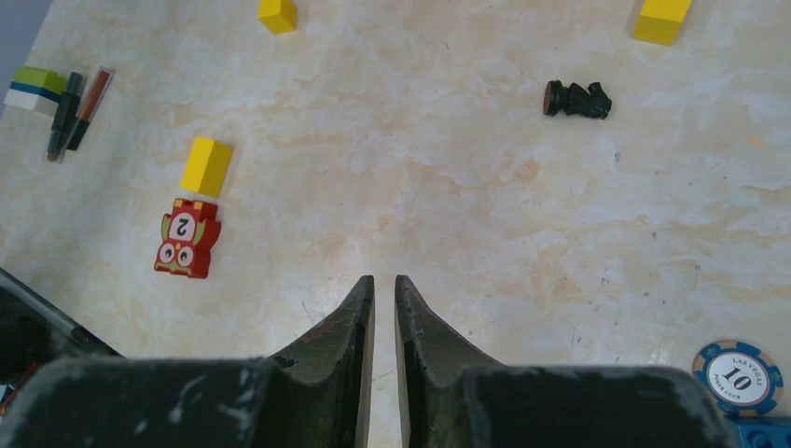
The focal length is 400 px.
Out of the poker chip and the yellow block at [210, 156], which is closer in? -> the poker chip
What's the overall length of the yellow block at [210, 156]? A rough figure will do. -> ~5 centimeters
